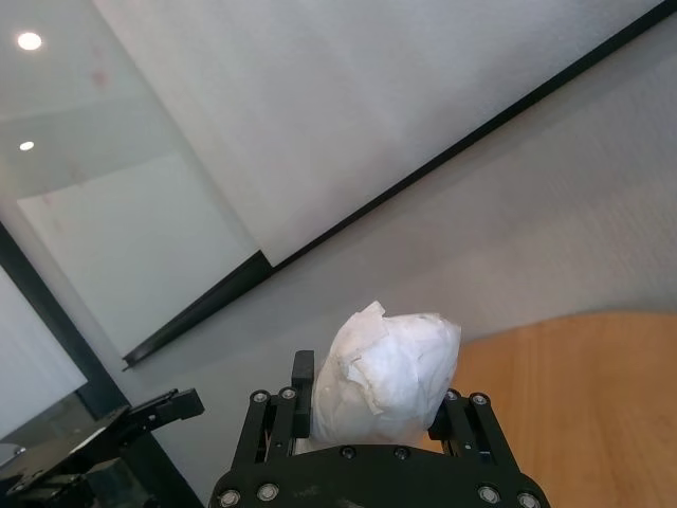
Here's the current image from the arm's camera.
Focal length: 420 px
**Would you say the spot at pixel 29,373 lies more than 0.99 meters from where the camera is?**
Yes

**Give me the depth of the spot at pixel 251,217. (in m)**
Roughly 0.772 meters

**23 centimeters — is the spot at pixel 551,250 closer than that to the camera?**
No

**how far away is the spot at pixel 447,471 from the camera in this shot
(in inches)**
Roughly 4.3 inches

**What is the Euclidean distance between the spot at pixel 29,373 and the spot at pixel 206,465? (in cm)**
Roughly 101.4 centimeters

